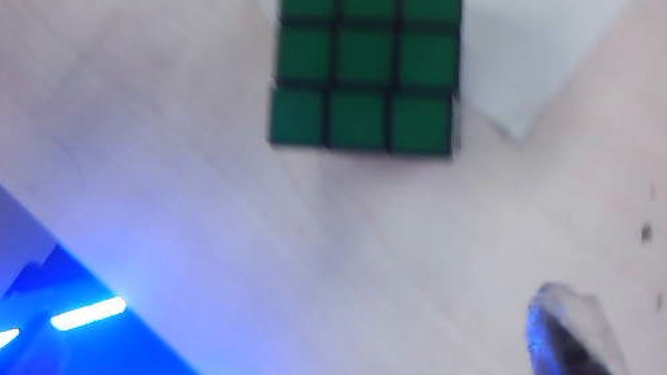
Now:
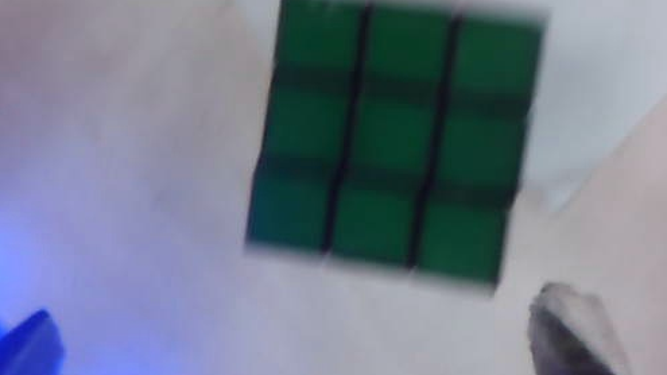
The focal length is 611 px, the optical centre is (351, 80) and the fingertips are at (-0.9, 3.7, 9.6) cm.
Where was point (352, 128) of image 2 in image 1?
[336, 53]
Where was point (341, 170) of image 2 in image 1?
[331, 83]
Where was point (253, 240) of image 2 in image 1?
[274, 142]
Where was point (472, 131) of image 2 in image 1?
[420, 47]
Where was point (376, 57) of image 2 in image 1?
[348, 2]
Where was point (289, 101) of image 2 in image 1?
[291, 38]
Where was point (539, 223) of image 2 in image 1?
[504, 149]
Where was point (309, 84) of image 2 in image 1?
[304, 25]
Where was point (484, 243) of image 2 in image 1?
[438, 126]
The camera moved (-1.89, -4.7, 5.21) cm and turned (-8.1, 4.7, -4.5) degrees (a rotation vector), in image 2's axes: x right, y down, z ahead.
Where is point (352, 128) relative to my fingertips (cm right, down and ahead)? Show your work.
Same point in image 1: (336, 53)
Lens distortion: small
Corrected for the turn = (336, 53) rotated by (8.1, -4.7, 4.5) degrees = (291, -38)
Parallax in y = -38 - 128 = -166 px
Pixels from centre = -38 - 80 = -118 px
Depth = (focal length * move down - pixels from centre * move ahead) / parallax = (611 * (-4.7) - (-118) * 5.21) / (-166) = (-2871.7 - (-614.78)) / (-166) = -2256.92 / (-166) = 13.6 cm
Right of the camera = (x - centre x) * depth / focal length = (352 - 351) * 13.6 / 611 = 0.0 cm
Down from the camera = (y - centre y) * depth / focal length = (128 - 80) * 13.6 / 611 = 1.1 cm
From the fingertips = (right, down, depth) - fingertips = (0.0, 1.1, 13.6) - (-0.9, 3.7, 9.6) = (0.9, -2.6, 4.0) cm
Between the fingers? no
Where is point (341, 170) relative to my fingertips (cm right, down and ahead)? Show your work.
Same point in image 1: (331, 83)
Lens distortion: small
Corrected for the turn = (331, 83) rotated by (8.1, -4.7, 4.5) degrees = (283, -8)
Parallax in y = -8 - 170 = -178 px
Pixels from centre = -8 - 80 = -88 px
Depth = (focal length * move down - pixels from centre * move ahead) / parallax = (611 * (-4.7) - (-88) * 5.21) / (-178) = (-2871.7 - (-458.48)) / (-178) = -2413.22 / (-178) = 13.6 cm
Right of the camera = (x - centre x) * depth / focal length = (341 - 351) * 13.6 / 611 = -0.2 cm
Down from the camera = (y - centre y) * depth / focal length = (170 - 80) * 13.6 / 611 = 2.0 cm
From the fingertips = (right, down, depth) - fingertips = (-0.2, 2.0, 13.6) - (-0.9, 3.7, 9.6) = (0.7, -1.7, 4.0) cm
Between the fingers? no
